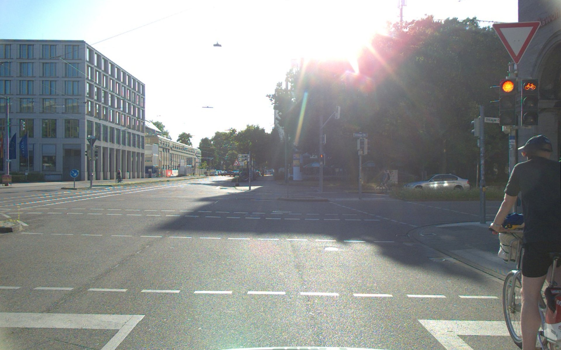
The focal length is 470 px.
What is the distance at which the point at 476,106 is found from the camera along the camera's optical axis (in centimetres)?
4282

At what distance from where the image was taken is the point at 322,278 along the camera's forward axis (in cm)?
709

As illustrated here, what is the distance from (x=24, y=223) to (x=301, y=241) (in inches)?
318

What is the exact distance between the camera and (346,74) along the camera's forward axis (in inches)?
1802

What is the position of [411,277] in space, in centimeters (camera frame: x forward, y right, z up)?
(752, 201, -160)

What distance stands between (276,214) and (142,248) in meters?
8.61

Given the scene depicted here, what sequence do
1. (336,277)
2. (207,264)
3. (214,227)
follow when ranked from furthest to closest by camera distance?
(214,227)
(207,264)
(336,277)

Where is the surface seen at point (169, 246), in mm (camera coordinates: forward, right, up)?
(9962, -2448, -1492)

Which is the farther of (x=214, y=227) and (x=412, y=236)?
(x=214, y=227)

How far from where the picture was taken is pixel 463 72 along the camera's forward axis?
4377cm

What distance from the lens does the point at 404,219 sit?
1648 cm

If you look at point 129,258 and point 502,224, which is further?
point 129,258

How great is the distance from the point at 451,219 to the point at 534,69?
5.45 meters

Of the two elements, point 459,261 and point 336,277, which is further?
point 459,261

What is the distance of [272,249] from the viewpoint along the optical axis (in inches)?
388

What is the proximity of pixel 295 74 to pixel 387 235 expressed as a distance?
40.6 metres

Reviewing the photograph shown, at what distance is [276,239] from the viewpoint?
1123 cm

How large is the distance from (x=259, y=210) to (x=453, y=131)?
29.5m

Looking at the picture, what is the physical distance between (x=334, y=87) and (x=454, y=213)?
103 feet

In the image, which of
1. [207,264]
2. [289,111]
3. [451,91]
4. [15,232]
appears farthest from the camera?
[289,111]

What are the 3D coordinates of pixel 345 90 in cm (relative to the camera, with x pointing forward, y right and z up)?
(4728, 605, 784)

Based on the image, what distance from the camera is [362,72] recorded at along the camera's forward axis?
145 feet

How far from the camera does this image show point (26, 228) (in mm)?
12173
